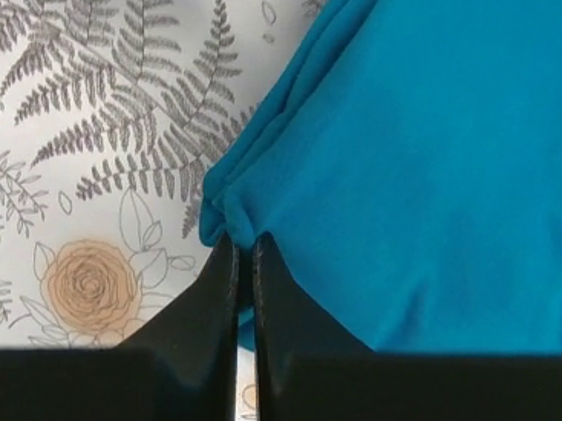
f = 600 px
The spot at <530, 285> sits 209 mm from the camera.
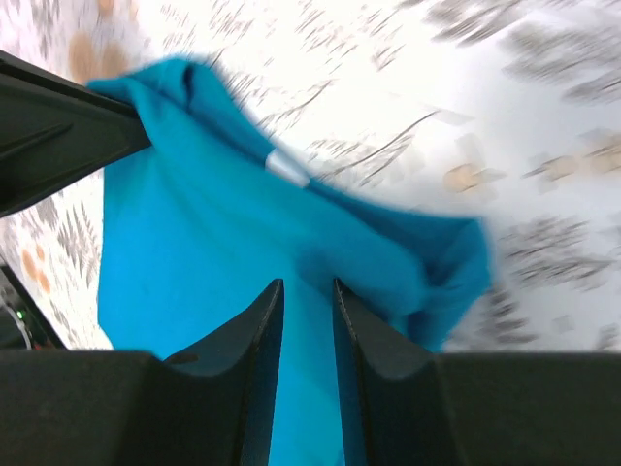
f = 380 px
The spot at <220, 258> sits 194 mm from the camera.
